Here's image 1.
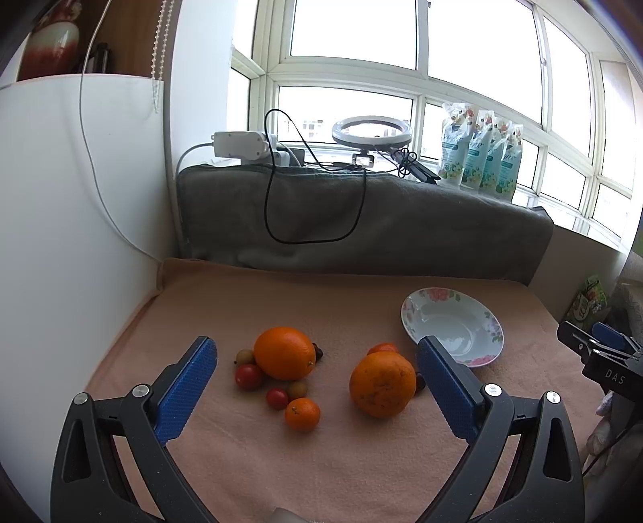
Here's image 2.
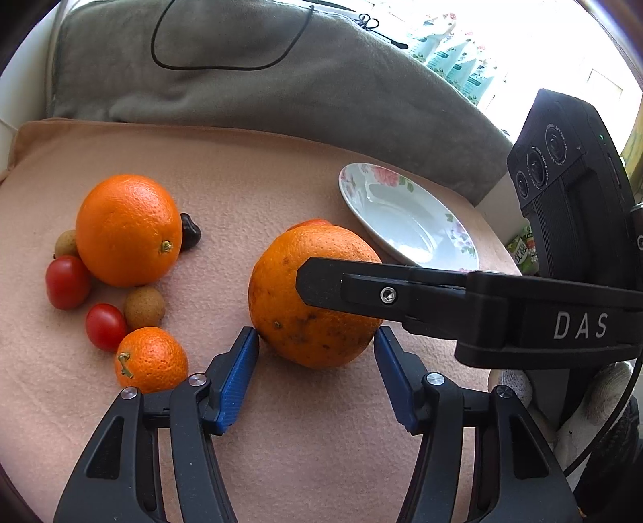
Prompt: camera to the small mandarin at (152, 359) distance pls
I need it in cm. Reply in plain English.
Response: It's roughly 7.7 cm from the lens.

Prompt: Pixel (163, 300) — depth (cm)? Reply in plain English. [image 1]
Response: About 37.9 cm from the camera.

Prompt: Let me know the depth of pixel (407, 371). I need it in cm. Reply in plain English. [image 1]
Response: It's roughly 23.0 cm from the lens.

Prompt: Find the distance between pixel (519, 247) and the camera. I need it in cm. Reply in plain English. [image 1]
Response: I'd estimate 42.2 cm.

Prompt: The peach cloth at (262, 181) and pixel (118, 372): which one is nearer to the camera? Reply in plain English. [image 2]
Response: The nearer one is pixel (118, 372).

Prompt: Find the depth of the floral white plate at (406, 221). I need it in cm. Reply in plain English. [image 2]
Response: Its depth is about 28.0 cm.

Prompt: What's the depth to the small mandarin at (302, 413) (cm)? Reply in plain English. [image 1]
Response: It's about 21.3 cm away.

